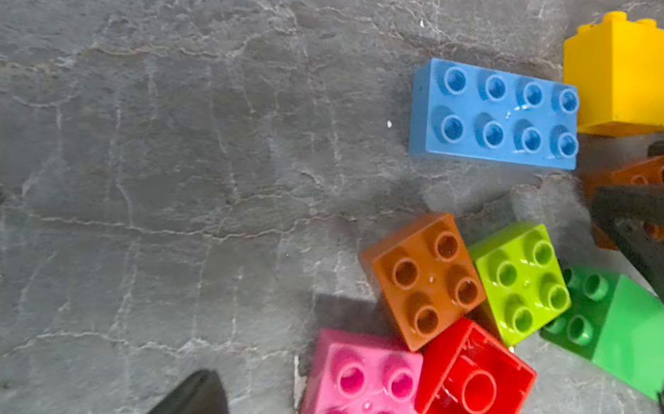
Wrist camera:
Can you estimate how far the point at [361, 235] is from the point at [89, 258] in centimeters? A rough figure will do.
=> Just about 8 cm.
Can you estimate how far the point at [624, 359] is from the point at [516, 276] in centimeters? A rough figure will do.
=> Just about 5 cm.
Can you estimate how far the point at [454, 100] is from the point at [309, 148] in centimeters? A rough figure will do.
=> Just about 5 cm.
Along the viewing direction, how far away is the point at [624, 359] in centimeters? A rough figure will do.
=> Close to 16 cm.
